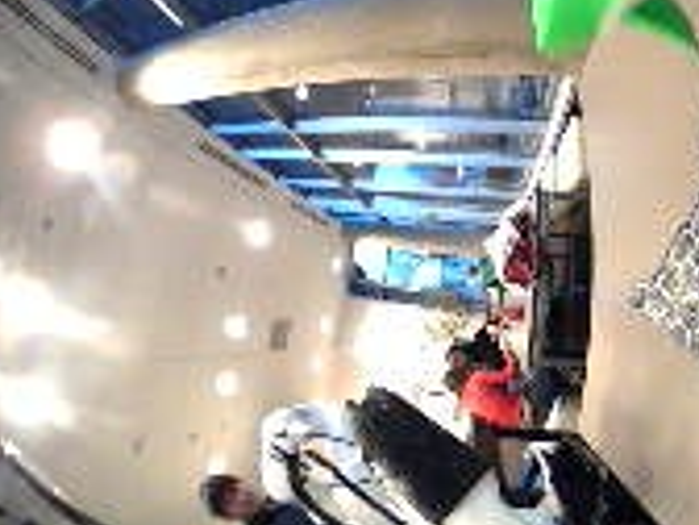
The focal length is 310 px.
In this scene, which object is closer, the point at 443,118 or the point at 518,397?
the point at 518,397

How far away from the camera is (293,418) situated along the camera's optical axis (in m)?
0.63

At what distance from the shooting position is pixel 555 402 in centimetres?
182.1

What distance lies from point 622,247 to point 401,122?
3138 mm

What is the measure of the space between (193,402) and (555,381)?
4.11m

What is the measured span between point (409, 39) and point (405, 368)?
5800 mm

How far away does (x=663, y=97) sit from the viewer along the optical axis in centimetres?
29.2

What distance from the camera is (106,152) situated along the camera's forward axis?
259.4 cm

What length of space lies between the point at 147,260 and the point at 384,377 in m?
4.70

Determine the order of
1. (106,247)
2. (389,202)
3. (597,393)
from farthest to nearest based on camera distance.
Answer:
1. (389,202)
2. (106,247)
3. (597,393)

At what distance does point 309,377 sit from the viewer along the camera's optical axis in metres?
6.33

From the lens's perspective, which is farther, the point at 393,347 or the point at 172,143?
the point at 393,347

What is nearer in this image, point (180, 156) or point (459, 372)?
point (459, 372)

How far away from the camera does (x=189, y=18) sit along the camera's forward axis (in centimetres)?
203.4

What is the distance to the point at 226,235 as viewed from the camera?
166.31 inches

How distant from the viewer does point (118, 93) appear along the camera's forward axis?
248.3 cm

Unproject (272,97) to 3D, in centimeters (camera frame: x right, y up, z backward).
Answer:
(-91.3, 181.3, -322.6)

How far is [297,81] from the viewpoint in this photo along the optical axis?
183.8 cm

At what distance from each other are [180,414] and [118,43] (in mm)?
4337

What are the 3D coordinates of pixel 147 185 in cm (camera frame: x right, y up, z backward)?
(-222.6, 74.1, -309.4)

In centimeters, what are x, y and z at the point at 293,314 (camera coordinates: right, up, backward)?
(-99.6, -93.7, -569.7)

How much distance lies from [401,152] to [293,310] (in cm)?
335.3

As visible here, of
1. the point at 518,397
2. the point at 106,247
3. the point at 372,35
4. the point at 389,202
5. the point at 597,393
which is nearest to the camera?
the point at 597,393
